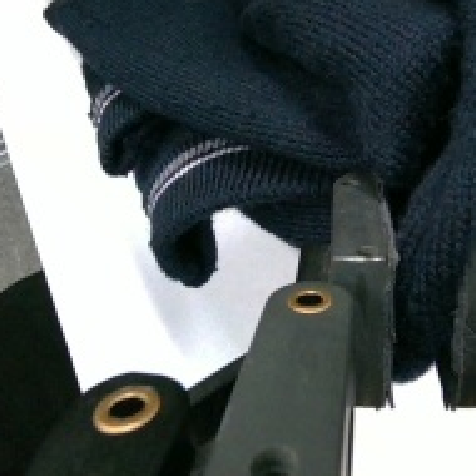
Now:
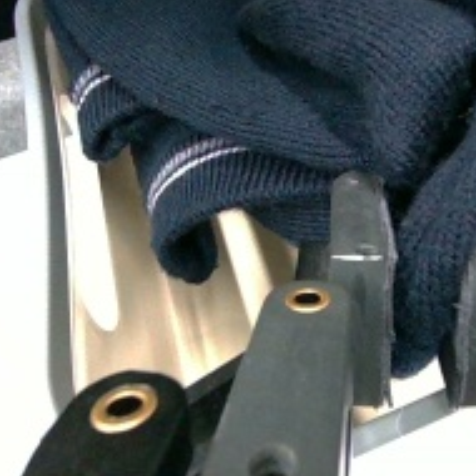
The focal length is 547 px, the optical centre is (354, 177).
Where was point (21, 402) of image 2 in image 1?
[19, 57]
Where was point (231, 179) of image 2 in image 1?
moved
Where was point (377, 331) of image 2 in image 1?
on the gripper
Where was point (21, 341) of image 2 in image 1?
[12, 39]
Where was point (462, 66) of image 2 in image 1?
moved
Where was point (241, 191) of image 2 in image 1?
moved
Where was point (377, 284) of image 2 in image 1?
moved
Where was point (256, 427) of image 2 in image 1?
on the gripper
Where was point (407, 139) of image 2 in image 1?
moved
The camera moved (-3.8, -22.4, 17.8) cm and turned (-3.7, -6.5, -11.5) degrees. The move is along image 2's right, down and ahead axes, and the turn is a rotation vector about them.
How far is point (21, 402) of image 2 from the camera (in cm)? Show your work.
In image 1: (19, 57)
Lens distortion: small
Corrected for the turn = (19, 57) rotated by (3.7, 6.5, 11.5) degrees = (125, -29)
Disparity in y = -29 − 402 = -431 px
Pixels from centre = -29 − 177 = -206 px
Depth = (focal length × move down − pixels from centre × move ahead) ÷ disparity = (547 × (-22.4) − (-206) × 17.8) ÷ (-431) = (-12252.8 − (-3666.8)) ÷ (-431) = -8586 ÷ (-431) = 19.9 cm
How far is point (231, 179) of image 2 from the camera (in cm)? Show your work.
In image 1: it moved, so can't triangulate
Depth ≈ 10.7 cm
